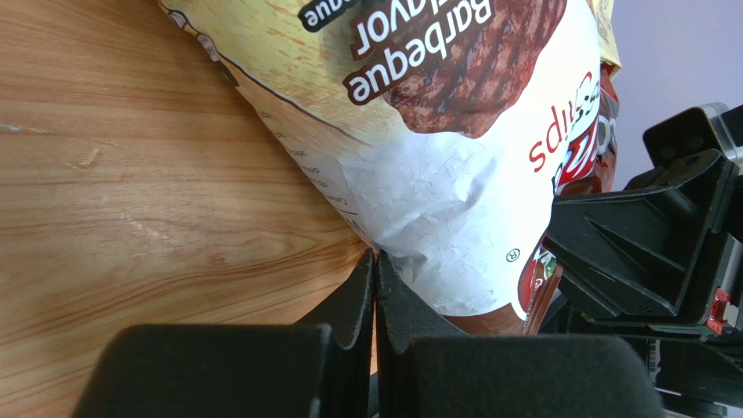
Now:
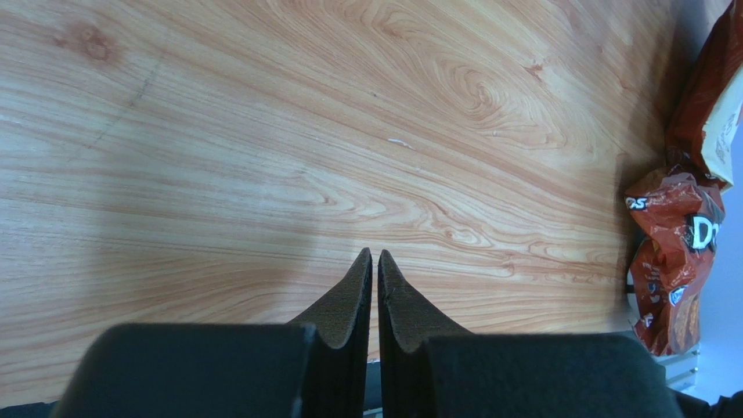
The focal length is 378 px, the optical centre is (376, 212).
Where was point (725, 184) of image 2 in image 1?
[614, 68]
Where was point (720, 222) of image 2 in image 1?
[615, 114]
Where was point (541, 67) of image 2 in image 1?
out of view
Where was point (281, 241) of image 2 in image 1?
out of view
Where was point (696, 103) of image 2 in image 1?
out of view
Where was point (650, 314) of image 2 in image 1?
hidden
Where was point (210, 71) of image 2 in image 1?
out of view
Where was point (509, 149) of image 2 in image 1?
hidden
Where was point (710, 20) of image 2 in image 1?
out of view
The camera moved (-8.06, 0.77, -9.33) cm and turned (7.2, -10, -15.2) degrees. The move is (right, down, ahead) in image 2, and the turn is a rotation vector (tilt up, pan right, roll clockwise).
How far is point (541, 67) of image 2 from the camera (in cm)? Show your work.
In image 1: out of view, so can't triangulate
Estimated depth ≈ 27.8 cm
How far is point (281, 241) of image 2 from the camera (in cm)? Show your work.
In image 1: out of view, so can't triangulate
Estimated depth ≈ 16.4 cm
